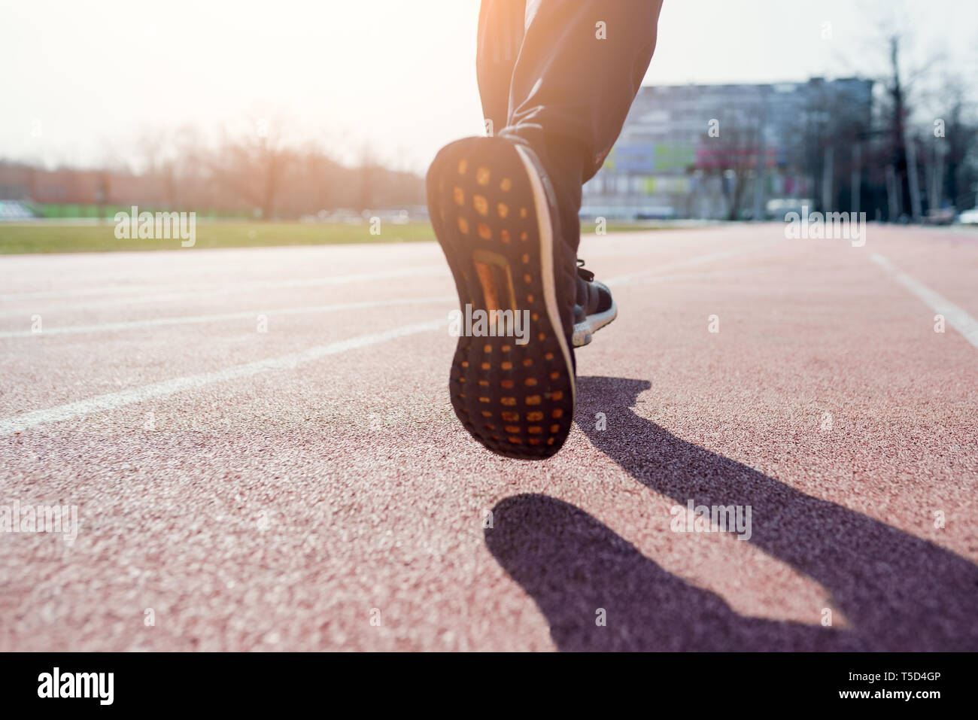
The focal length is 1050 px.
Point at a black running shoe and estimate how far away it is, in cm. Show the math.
Location: (515, 284)
Edge pixels: (486, 140), (530, 457)
Apparent size = sqrt((530 - 486)**2 + (457 - 140)**2) = 320 px
Actual size ~ 27.0 cm
Depth = focal length * actual size / apparent size = 1050 * 27.0 / 320 = 88.6 cm
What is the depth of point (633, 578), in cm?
79.5
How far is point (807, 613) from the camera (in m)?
0.769
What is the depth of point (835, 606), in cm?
77.4
